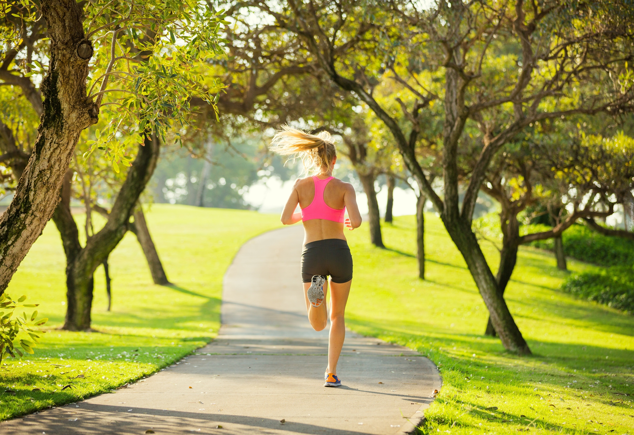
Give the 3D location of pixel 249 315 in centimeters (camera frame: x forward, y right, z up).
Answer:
(3137, -200, -291)

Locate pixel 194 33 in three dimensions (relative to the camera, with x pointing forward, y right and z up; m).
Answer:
(10.52, -1.22, 1.84)

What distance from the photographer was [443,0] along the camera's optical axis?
55.6 feet

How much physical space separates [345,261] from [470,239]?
9.88 m

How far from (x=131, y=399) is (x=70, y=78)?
3.05 metres

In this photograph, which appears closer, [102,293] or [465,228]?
[465,228]

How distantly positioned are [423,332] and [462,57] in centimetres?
982

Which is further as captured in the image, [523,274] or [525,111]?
[523,274]

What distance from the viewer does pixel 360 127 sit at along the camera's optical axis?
4359cm

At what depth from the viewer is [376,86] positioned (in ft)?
113

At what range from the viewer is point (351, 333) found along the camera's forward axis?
24.3 m

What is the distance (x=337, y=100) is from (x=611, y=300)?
14587mm

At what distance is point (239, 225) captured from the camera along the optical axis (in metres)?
74.9

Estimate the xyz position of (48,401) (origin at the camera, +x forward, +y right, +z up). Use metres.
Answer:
(9.00, -2.29, -1.57)

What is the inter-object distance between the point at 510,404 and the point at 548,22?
8.87 meters

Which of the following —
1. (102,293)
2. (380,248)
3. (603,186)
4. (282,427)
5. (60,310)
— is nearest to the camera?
(282,427)

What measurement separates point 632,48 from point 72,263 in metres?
12.1

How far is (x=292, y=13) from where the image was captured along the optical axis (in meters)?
22.3

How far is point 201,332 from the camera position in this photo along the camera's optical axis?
2417 cm

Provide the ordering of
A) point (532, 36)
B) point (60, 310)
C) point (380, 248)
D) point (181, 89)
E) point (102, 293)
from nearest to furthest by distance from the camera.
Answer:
1. point (181, 89)
2. point (532, 36)
3. point (60, 310)
4. point (102, 293)
5. point (380, 248)

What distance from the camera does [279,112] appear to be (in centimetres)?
2766

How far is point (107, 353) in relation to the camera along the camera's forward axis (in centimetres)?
1519

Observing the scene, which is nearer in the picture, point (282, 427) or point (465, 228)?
point (282, 427)
